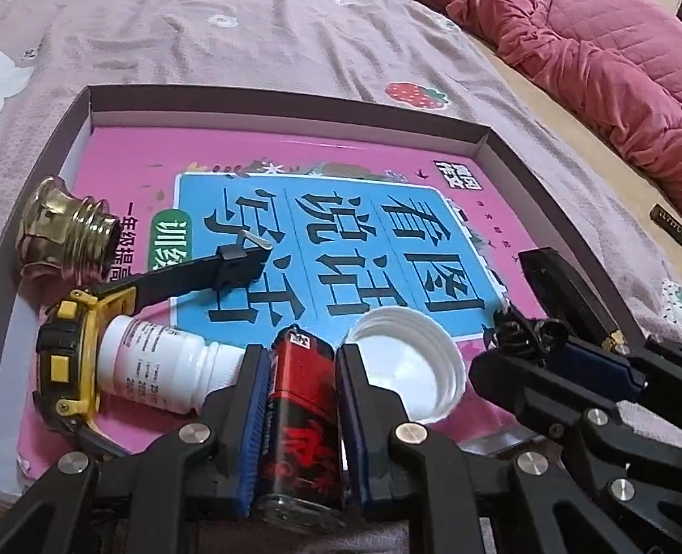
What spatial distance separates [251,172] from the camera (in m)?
0.216

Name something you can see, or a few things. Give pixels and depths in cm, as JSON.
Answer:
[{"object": "red-and-black lighter", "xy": [303, 417], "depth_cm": 10.1}, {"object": "pink book", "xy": [342, 162], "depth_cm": 24.7}]

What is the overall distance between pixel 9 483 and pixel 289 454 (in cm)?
8.8

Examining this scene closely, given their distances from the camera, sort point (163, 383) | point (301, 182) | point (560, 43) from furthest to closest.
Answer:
point (560, 43) → point (301, 182) → point (163, 383)

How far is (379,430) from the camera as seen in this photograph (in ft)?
0.279

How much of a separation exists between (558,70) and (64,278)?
82.7 cm

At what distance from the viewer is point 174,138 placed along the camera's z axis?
8.53 inches

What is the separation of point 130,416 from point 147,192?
0.117m

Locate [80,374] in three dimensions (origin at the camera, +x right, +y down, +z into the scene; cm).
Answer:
(-6.6, 2.6, 8.5)

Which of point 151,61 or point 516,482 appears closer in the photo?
point 516,482

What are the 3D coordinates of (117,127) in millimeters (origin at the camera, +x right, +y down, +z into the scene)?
(-137, -92, 208)

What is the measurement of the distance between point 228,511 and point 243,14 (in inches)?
19.51

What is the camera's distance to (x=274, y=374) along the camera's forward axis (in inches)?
4.36

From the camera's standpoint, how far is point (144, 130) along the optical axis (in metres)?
0.212

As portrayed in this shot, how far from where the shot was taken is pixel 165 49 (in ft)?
0.985

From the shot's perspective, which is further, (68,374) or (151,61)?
(151,61)

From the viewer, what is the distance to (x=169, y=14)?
34.8cm

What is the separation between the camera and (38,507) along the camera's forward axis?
0.158 ft
